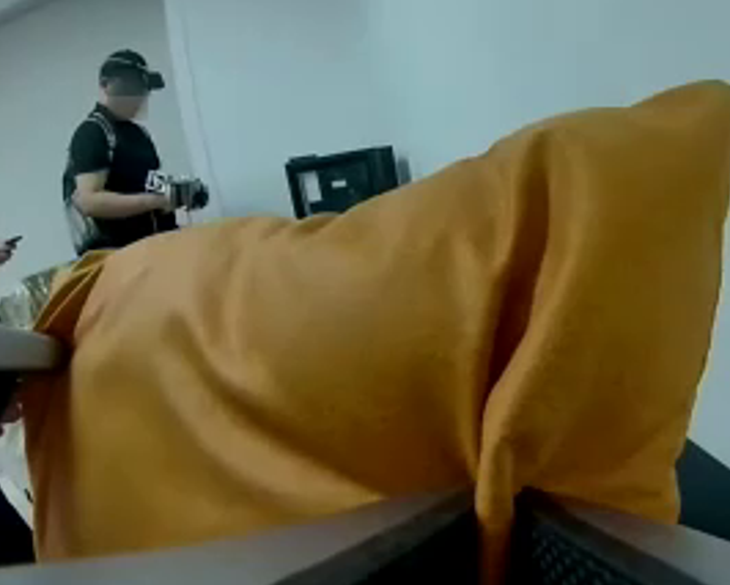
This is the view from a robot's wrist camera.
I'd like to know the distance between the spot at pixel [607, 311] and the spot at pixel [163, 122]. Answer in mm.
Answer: Somewhere around 2682 millimetres.
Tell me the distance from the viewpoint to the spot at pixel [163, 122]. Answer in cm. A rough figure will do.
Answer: Around 229 centimetres.
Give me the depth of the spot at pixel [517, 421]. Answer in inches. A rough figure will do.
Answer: About 4 inches from the camera.
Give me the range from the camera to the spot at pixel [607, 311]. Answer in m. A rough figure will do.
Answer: Around 0.09 metres.
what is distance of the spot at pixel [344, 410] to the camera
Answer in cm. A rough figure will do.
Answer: About 12 centimetres from the camera.
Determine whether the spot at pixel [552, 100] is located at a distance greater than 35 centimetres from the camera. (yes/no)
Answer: Yes.
